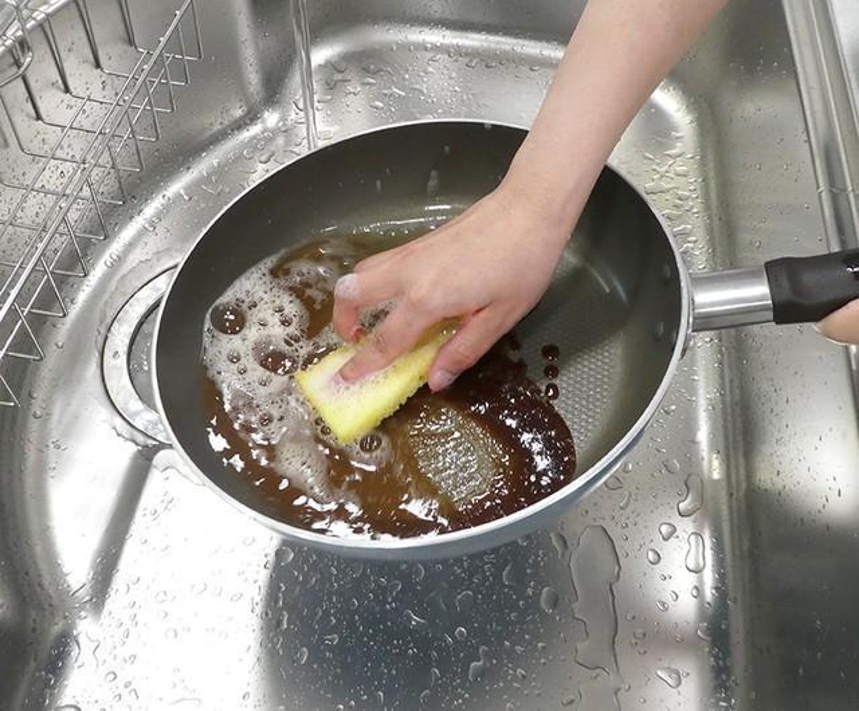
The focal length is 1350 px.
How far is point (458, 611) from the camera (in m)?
0.744
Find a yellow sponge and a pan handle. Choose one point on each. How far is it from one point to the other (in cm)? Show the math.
Yellow sponge: at (371, 389), depth ≈ 70.7 cm
Pan handle: at (121, 360), depth ≈ 82.4 cm
Gap across the image ≈ 15.9 cm
Depth gap = 82.4 - 70.7 = 11.7 cm
Distance = sqrt(gap across the image^2 + depth gap^2) = sqrt(15.9^2 + 11.7^2) = 19.7 cm
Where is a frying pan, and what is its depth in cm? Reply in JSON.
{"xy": [583, 305], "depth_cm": 79.6}
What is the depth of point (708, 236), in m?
0.887
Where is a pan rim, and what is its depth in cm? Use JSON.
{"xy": [477, 531], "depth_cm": 62.6}
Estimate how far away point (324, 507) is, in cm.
70.4
